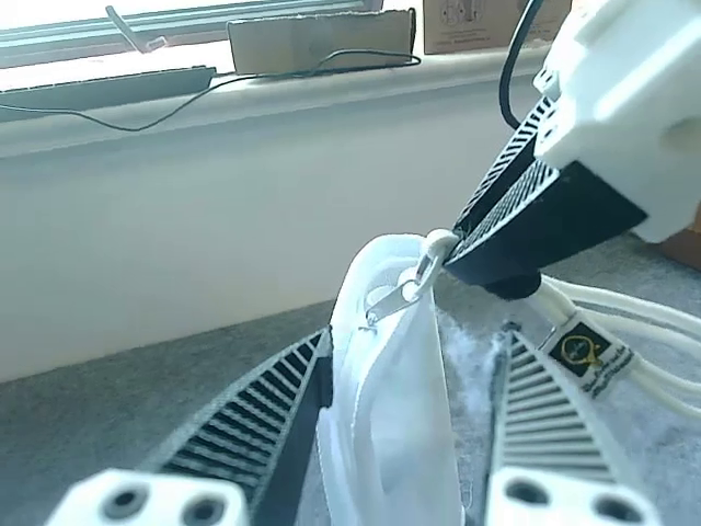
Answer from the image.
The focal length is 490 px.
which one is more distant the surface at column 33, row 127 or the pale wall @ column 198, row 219 The pale wall @ column 198, row 219
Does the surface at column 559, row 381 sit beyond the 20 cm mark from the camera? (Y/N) N
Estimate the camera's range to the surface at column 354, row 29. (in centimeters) 54 cm
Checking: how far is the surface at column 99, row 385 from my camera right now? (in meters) 0.54 m
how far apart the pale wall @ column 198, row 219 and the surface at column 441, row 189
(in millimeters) 324 mm
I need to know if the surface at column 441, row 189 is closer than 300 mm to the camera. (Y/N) N
